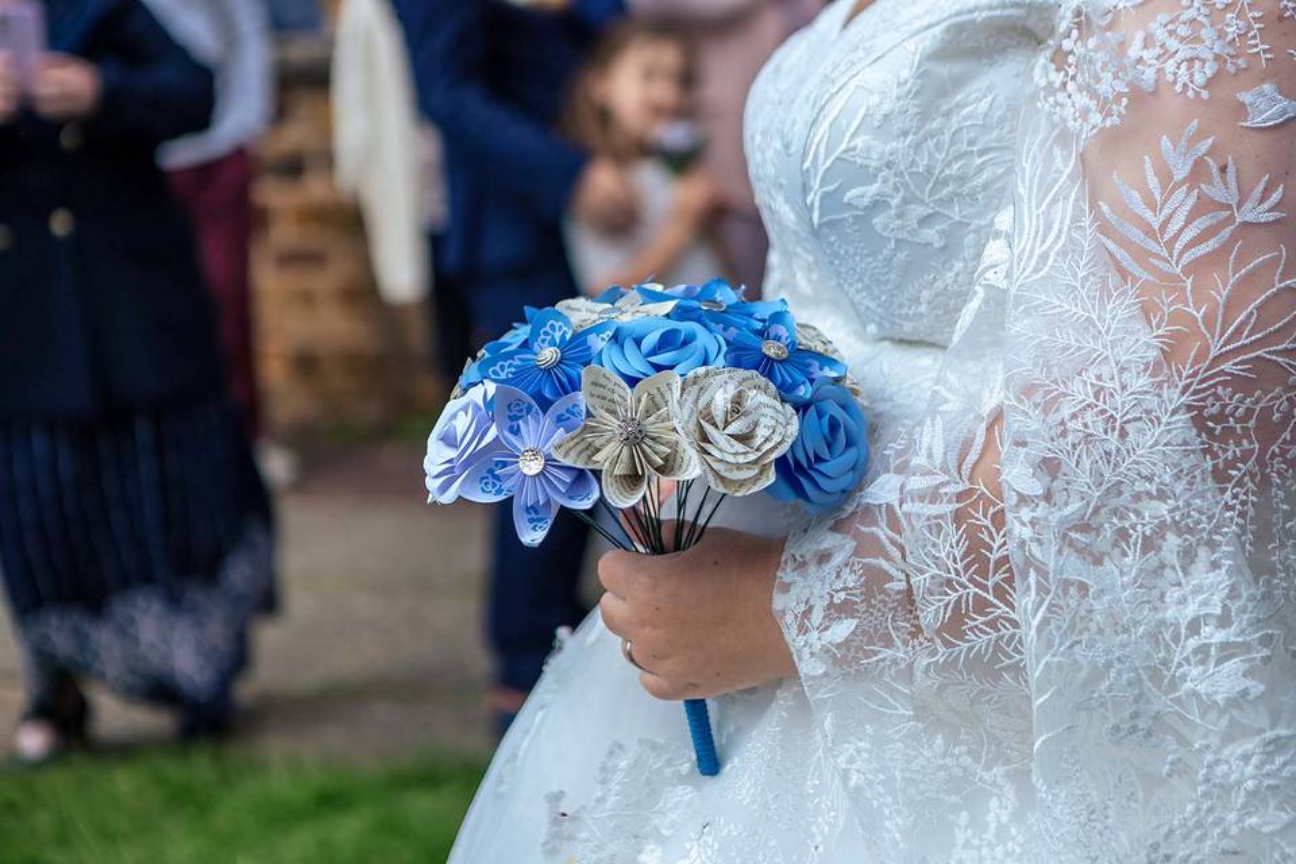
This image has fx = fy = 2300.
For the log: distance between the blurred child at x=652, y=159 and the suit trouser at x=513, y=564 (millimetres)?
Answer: It comes to 802 mm.
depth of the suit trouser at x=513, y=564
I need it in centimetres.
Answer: About 433.0 cm.
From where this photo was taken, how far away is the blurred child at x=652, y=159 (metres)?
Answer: 4.224 m from the camera.
